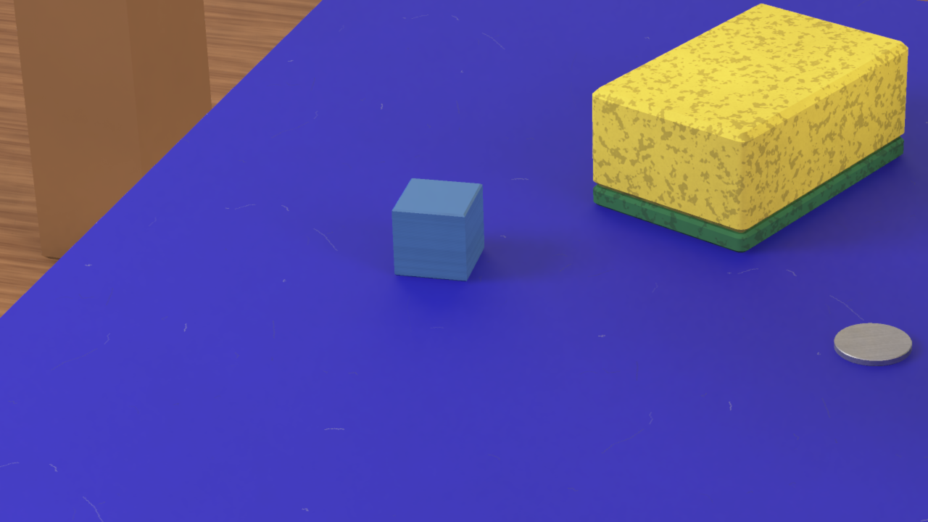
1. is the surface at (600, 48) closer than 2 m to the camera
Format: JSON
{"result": true}
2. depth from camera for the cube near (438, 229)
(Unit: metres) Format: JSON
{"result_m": 0.80}
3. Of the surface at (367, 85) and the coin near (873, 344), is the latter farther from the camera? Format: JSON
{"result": false}
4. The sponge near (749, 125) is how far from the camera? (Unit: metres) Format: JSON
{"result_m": 0.80}
